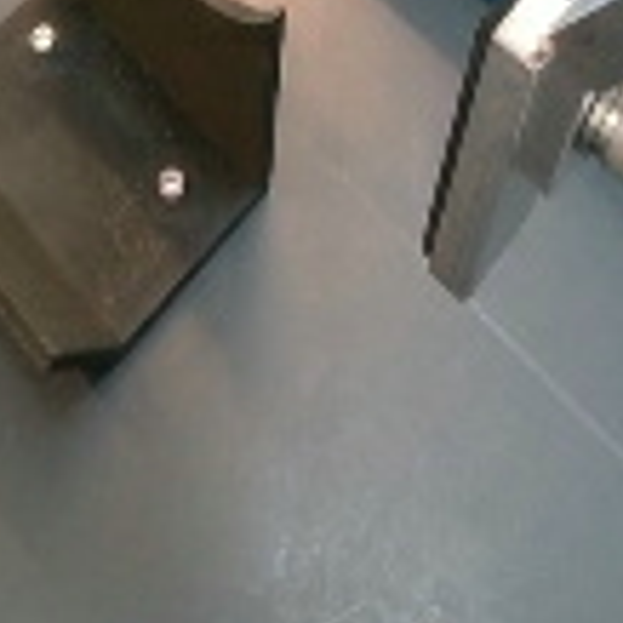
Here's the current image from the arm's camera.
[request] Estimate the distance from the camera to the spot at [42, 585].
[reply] 27.9 centimetres
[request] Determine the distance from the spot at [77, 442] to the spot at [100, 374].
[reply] 2.0 centimetres
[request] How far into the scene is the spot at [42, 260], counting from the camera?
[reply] 30.8 centimetres
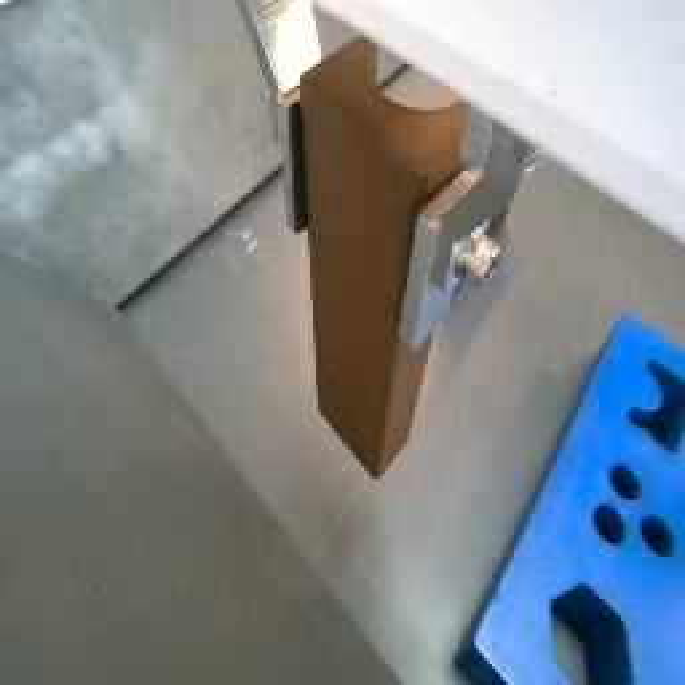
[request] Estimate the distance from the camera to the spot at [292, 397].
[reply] 34.8 centimetres
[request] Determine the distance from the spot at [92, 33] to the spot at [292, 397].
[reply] 31.4 centimetres
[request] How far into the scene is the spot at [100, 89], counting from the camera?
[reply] 38.4 centimetres
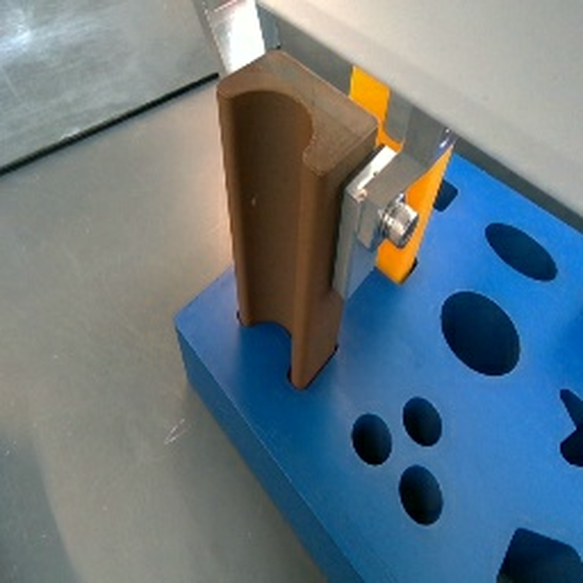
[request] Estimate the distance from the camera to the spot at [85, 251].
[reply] 27.8 centimetres
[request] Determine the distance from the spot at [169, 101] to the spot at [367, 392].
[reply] 34.0 centimetres
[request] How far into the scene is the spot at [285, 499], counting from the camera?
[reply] 16.8 centimetres
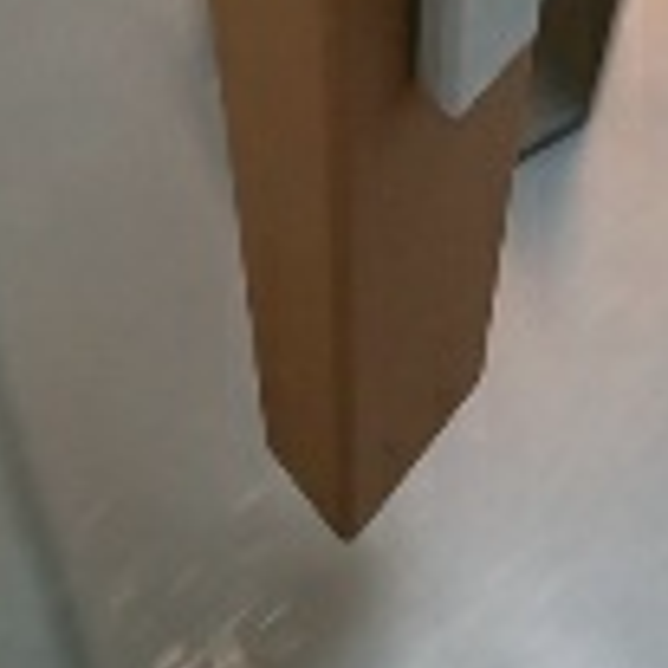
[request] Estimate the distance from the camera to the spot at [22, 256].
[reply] 34.4 centimetres
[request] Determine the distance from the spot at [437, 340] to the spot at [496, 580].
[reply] 11.5 centimetres
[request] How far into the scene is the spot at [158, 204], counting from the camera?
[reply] 35.4 centimetres
